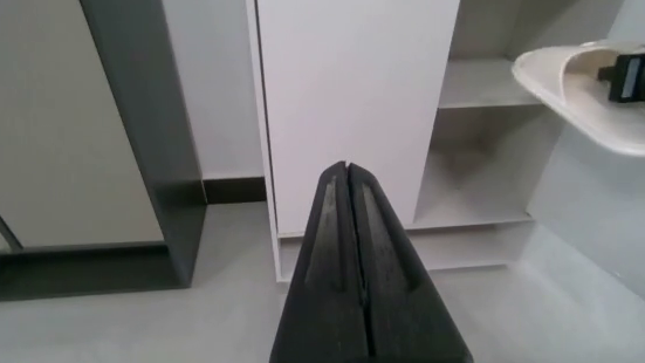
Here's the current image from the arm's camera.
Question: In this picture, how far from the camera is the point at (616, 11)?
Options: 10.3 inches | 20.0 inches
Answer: 20.0 inches

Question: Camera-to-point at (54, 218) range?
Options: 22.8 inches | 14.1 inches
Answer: 22.8 inches

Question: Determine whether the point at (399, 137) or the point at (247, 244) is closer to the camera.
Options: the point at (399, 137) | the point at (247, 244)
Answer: the point at (399, 137)

